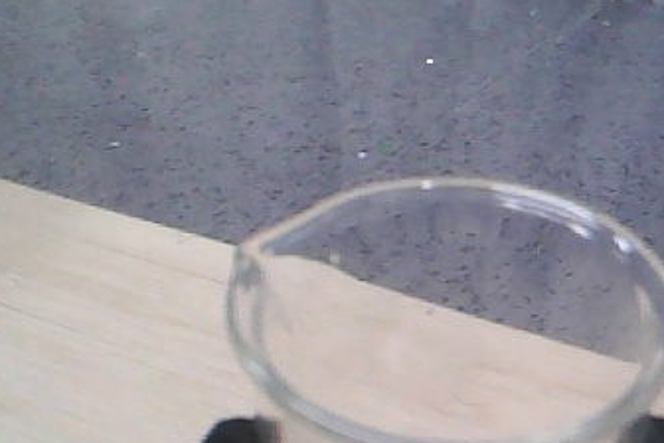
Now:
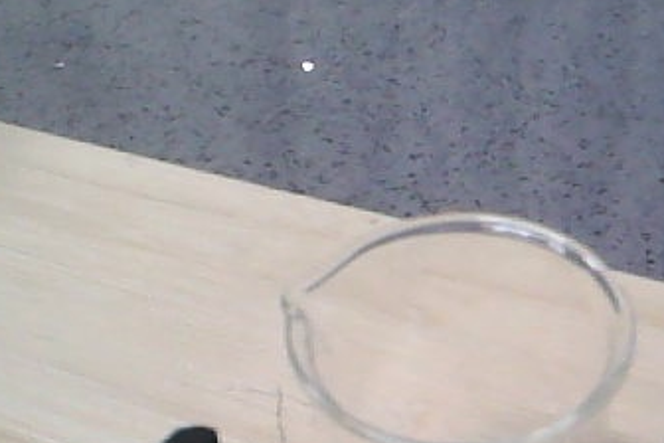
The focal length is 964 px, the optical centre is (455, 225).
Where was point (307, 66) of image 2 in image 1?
[362, 155]
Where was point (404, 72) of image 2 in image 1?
[460, 164]
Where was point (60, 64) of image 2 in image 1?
[114, 143]
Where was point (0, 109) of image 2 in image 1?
[51, 184]
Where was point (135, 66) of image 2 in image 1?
[189, 148]
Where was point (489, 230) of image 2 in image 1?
moved
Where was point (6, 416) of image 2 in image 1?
out of view
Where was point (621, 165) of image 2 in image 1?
out of view
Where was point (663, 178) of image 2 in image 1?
out of view
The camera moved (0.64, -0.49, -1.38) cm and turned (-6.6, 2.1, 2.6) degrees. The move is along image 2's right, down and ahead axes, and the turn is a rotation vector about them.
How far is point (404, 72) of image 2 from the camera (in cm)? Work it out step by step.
In image 1: (460, 164)
Lens distortion: small
Without the rotation = (460, 164) rotated by (6.6, -2.1, -2.6) degrees = (419, 52)
Disparity in y = 52 - 72 = -20 px
Pixels from centre = 52 - 225 = -173 px
Depth = (focal length · move down - pixels from centre · move ahead) / disparity = (964 · (-0.49) - (-173) · (-1.38)) / (-20) = (-472.36 - 238.74) / (-20) = -711.1 / (-20) = 35.6 cm
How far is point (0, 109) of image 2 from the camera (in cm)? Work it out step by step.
In image 1: (51, 184)
Lens distortion: small
Without the rotation = (51, 184) rotated by (6.6, -2.1, -2.6) degrees = (0, 90)
Disparity in y = 90 - 109 = -19 px
Pixels from centre = 90 - 225 = -135 px
Depth = (focal length · move down - pixels from centre · move ahead) / disparity = (964 · (-0.49) - (-135) · (-1.38)) / (-19) = (-472.36 - 186.3) / (-19) = -658.66 / (-19) = 34.7 cm
